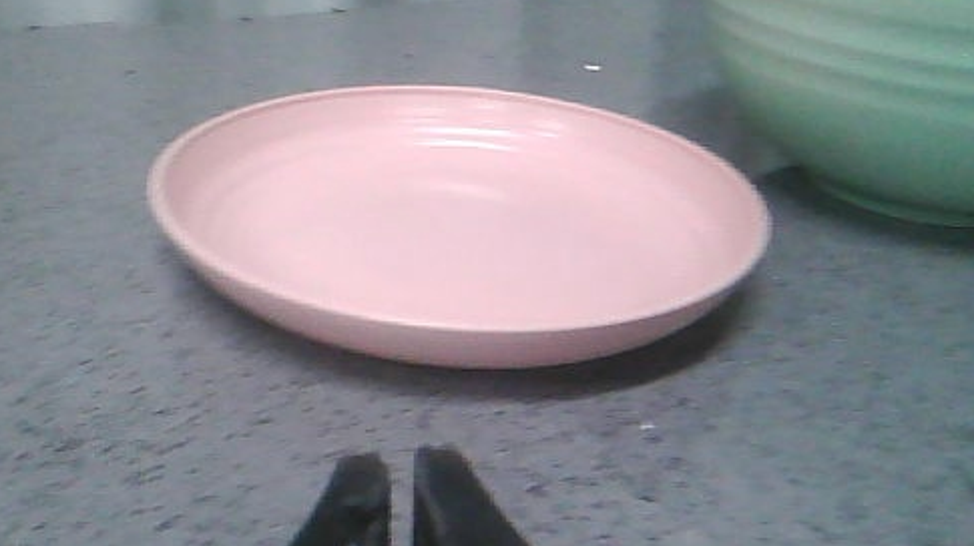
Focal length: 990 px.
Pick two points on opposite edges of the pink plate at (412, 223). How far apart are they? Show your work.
Actual span ≈ 18.2 cm
Opposite edges: (161, 226), (768, 226)
Span in the image = 768 - 161 = 607 px
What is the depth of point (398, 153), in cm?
40.3
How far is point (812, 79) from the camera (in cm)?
33.2
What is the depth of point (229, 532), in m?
0.22
